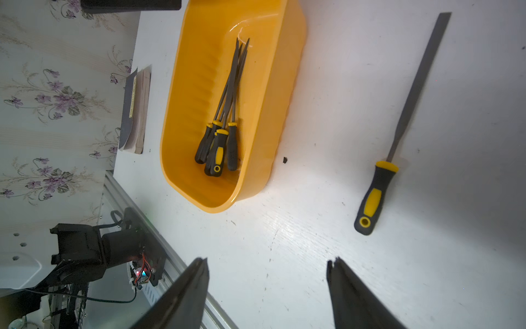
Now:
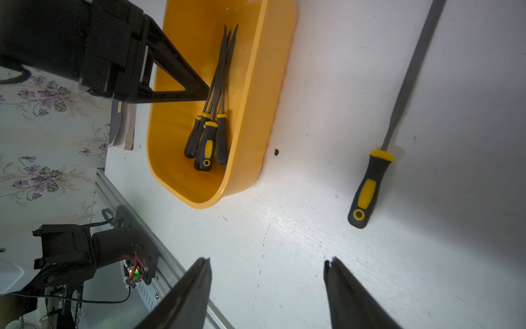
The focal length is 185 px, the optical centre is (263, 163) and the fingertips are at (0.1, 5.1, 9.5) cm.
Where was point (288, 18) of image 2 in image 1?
[299, 35]
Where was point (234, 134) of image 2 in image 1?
[246, 142]
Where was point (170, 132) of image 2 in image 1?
[182, 138]
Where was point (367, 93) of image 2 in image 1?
[373, 107]
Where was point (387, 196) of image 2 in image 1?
[392, 204]
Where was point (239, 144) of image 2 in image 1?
[252, 152]
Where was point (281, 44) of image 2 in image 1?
[292, 59]
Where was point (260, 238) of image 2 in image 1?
[268, 243]
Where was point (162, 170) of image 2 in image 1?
[175, 174]
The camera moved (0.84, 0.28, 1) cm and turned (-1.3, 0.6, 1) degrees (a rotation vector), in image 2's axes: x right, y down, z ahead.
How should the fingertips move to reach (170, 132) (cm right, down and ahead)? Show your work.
Match in image 1: (182, 138)
Lens distortion: small
Without the rotation = (182, 138) rotated by (1.3, -0.6, -1) degrees = (179, 135)
Disparity in x = 179 - 170 = 9 px, too small to triangulate
Depth by eye ~ 26.0 cm
Right of the camera ~ -13.1 cm
Down from the camera ~ -4.1 cm
From the fingertips = (right, down, depth) - fingertips = (-13.1, -4.1, 26.0) - (0.1, 5.1, 9.5) = (-13.2, -9.2, 16.5) cm
Would closing now pinch that exact spot? no
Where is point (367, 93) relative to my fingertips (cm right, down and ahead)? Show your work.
Match in image 1: (373, 107)
Lens distortion: small
Without the rotation = (373, 107) rotated by (1.3, -0.6, -1) degrees = (370, 101)
Disparity in y = 101 - 93 = 8 px, too small to triangulate
Depth by eye ~ 15.7 cm
Right of the camera ~ 8.9 cm
Down from the camera ~ -5.6 cm
From the fingertips = (right, down, depth) - fingertips = (8.9, -5.6, 15.7) - (0.1, 5.1, 9.5) = (8.8, -10.7, 6.2) cm
Would closing now pinch that exact spot? no
